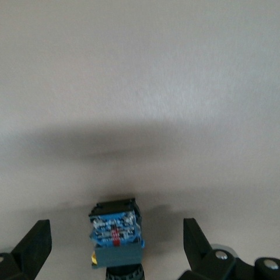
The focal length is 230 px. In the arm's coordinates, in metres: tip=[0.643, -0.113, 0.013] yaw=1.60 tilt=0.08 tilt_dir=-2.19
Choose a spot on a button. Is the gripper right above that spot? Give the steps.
Button: at (114, 236)
Where the gripper would land: (117, 222)
Error right in the image ≈ -0.001 m
Error up in the image ≈ -0.005 m
Image right, in the arm's axes = (cos(yaw), sin(yaw)) = (cos(1.60), sin(1.60)) = (-0.029, 1.000)
Image up, in the arm's axes = (-sin(yaw), cos(yaw)) = (-1.000, -0.029)
Move = error right × image right + error up × image up = -0.001 × (-0.029, 1.000) + (-0.005) × (-1.000, -0.029) = (0.005, -0.001) m
Goal = tip + move = (0.643, -0.113) + (0.005, -0.001) = (0.648, -0.114) m
Length of the move = √(0.005² + (-0.001)²) = 0.005 m
Lined up (within 0.02 m)? 0.005 < 0.02, so yes
